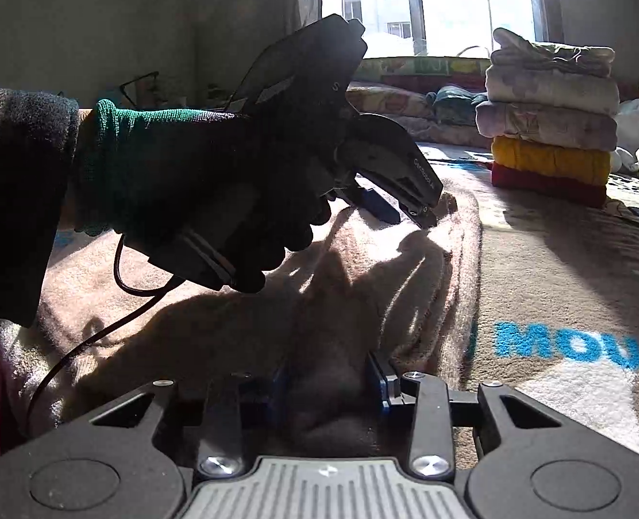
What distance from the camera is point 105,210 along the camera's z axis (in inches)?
6.12

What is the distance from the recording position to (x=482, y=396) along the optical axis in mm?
80

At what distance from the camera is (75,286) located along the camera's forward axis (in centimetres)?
24.6

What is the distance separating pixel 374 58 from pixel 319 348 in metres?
1.862

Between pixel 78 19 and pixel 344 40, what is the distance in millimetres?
2074

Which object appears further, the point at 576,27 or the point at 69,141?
the point at 576,27

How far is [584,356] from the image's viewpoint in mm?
145

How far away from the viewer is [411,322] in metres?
0.169

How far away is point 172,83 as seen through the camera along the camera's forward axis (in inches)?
73.27

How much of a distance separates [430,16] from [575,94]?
5.348ft

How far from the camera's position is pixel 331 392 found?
0.421 feet

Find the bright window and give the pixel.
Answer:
(426,0)

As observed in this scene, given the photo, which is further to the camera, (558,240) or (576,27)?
(576,27)

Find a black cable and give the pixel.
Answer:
(111,328)

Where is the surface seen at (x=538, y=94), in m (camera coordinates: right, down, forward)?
(0.306, -0.238, 0.400)

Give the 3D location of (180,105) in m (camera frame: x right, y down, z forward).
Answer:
(-0.832, -0.931, 1.900)

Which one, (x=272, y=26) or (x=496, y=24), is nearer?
(x=496, y=24)

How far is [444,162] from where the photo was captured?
2.484ft

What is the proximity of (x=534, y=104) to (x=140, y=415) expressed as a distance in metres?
0.549
